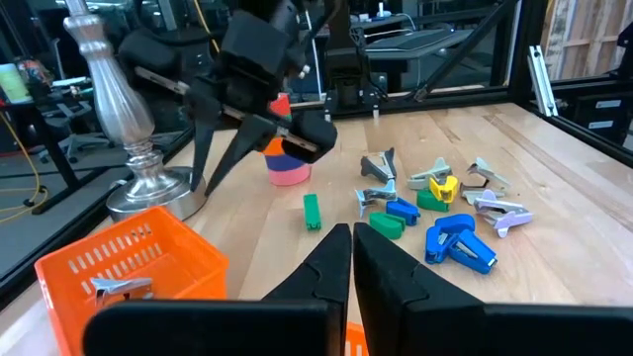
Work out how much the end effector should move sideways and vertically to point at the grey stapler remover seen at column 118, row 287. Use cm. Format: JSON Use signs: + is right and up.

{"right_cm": -19.2, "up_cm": -13.1}

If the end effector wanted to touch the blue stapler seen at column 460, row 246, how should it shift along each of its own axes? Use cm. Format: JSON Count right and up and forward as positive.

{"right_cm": 11.9, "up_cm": -10.1, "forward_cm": 15.9}

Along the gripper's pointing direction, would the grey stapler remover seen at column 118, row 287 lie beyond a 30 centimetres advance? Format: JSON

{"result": false}

